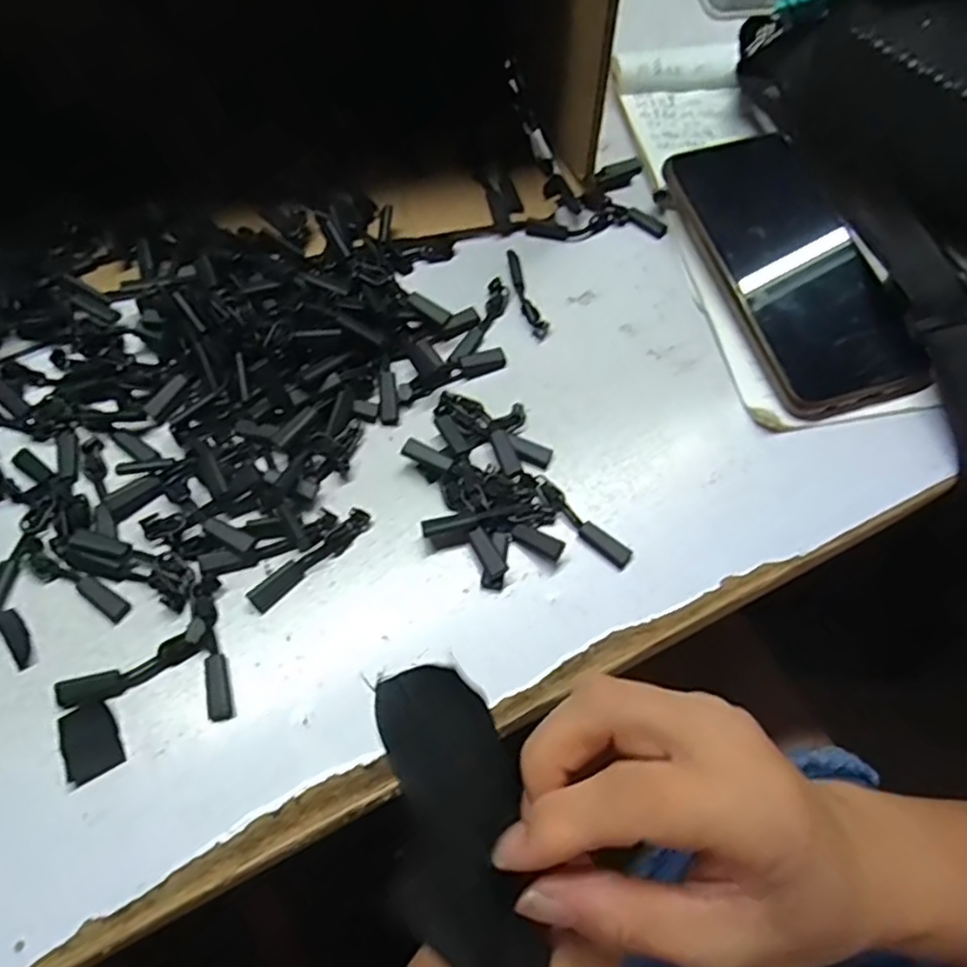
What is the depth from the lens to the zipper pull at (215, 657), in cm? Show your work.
Edge pixels: (204, 594), (222, 722)
Actual size across the line of sight ≈ 5.0 cm
Size in the image = sqrt((222 - 204)^2 + (722 - 594)^2) = 129 px
Focal length ≈ 670 px
Depth = focal length * actual size / size in the image = 670 * 5.0 / 129 = 26.0 cm
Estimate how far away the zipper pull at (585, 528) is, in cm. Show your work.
Edge pixels: (538, 486), (628, 564)
Actual size across the line of sight ≈ 5.2 cm
Size in the image = sqrt((628 - 538)^2 + (564 - 486)^2) = 119 px
Depth = focal length * actual size / size in the image = 670 * 5.2 / 119 = 29.3 cm
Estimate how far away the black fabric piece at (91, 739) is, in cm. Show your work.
Edge pixels: (81, 706), (98, 776)
Actual size across the line of sight ≈ 2.7 cm
Size in the image = sqrt((98 - 81)^2 + (776 - 706)^2) = 72 px
Depth = focal length * actual size / size in the image = 670 * 2.7 / 72 = 25.1 cm
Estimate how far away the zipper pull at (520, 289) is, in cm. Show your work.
Edge pixels: (506, 253), (544, 338)
Actual size across the line of sight ≈ 4.9 cm
Size in the image = sqrt((544 - 506)^2 + (338 - 253)^2) = 93 px
Depth = focal length * actual size / size in the image = 670 * 4.9 / 93 = 35.3 cm
